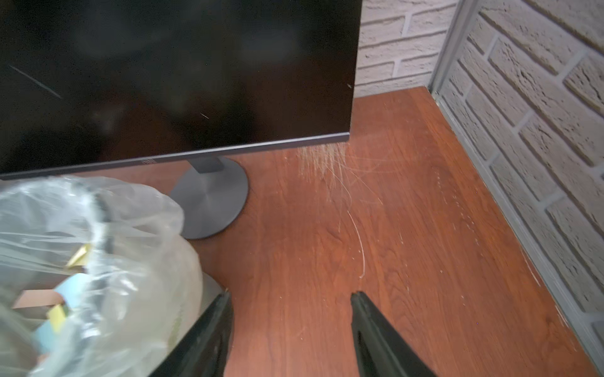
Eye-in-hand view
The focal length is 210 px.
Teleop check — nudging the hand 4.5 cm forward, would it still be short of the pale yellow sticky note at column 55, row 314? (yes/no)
Yes
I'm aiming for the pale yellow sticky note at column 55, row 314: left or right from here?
Left
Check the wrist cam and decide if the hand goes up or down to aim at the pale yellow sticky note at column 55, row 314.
Down
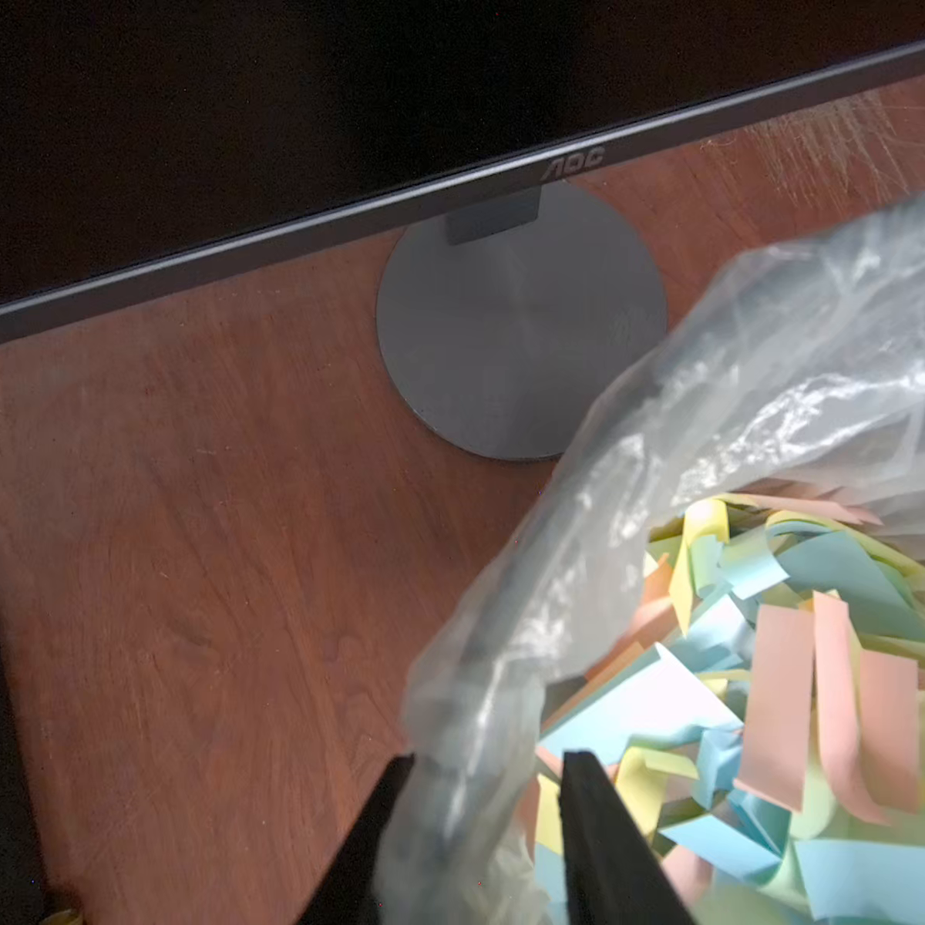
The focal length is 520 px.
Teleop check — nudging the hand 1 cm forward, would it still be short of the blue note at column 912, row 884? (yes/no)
Yes
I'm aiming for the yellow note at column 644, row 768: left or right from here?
Right
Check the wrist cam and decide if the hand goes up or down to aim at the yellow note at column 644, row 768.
Down
